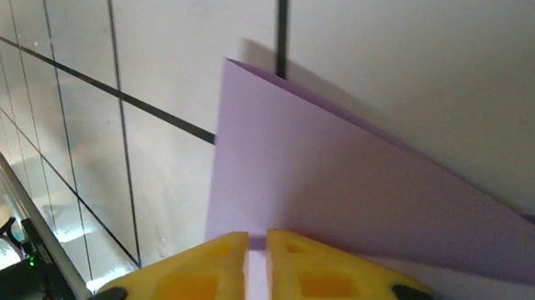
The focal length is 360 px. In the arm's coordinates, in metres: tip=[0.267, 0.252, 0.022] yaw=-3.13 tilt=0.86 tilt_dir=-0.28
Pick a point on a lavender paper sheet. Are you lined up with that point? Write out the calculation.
Lavender paper sheet: pixel (302, 167)
Spot straight below the gripper: (271, 241)
Error right in the picture ≈ 0.009 m
Error up in the picture ≈ 0.024 m
Picture right, in the arm's axes = (cos(yaw), sin(yaw)) = (cos(-3.13), sin(-3.13)) = (-1.000, -0.012)
Picture up, in the arm's axes = (-sin(yaw), cos(yaw)) = (0.012, -1.000)
Move = error right · picture right + error up · picture up = 0.009 · (-1.000, -0.012) + 0.024 · (0.012, -1.000) = (-0.009, -0.024) m
New position = tip + move = (0.267, 0.252) + (-0.009, -0.024) = (0.258, 0.228) m
Length of the move = √((-0.009)² + (-0.024)²) = 0.026 m
Lined up (within 0.02 m)? 0.026 ≥ 0.02, so no
